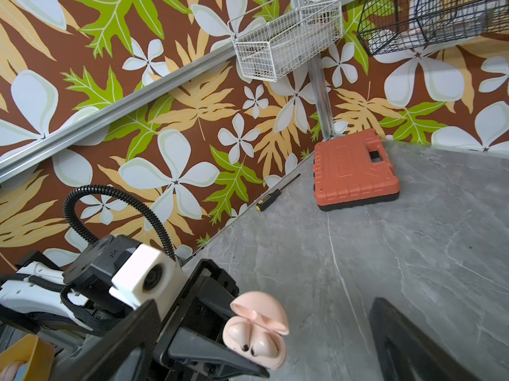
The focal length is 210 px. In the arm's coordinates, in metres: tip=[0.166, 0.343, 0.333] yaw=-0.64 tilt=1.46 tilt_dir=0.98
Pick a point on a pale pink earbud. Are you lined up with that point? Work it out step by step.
Pale pink earbud: pixel (263, 345)
Where the gripper would land, going straight down: below the picture
Error right in the picture: about -0.028 m
Error up in the picture: about 0.018 m
Picture right, in the arm's axes = (cos(yaw), sin(yaw)) = (cos(-0.64), sin(-0.64)) = (0.802, -0.597)
Picture up, in the arm's axes = (-sin(yaw), cos(yaw)) = (0.597, 0.802)
Move = error right * picture right + error up * picture up = -0.028 * (0.802, -0.597) + 0.018 * (0.597, 0.802) = (-0.012, 0.031) m
Target = tip + move = (0.166, 0.343) + (-0.012, 0.031) = (0.154, 0.374) m
Distance to move = sqrt((-0.012)^2 + 0.031^2) = 0.033 m
Lined up (within 0.02 m)? 0.033 >= 0.02, so no
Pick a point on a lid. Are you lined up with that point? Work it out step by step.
Lid: pixel (254, 306)
Where the gripper would land, going straight down: below the picture
Error right in the picture: about -0.029 m
Error up in the picture: about 0.038 m
Picture right, in the arm's axes = (cos(yaw), sin(yaw)) = (cos(-0.64), sin(-0.64)) = (0.802, -0.597)
Picture up, in the arm's axes = (-sin(yaw), cos(yaw)) = (0.597, 0.802)
Move = error right * picture right + error up * picture up = -0.029 * (0.802, -0.597) + 0.038 * (0.597, 0.802) = (-0.001, 0.048) m
Target = tip + move = (0.166, 0.343) + (-0.001, 0.048) = (0.165, 0.391) m
Distance to move = sqrt((-0.001)^2 + 0.048^2) = 0.048 m
Lined up (within 0.02 m)? 0.048 >= 0.02, so no
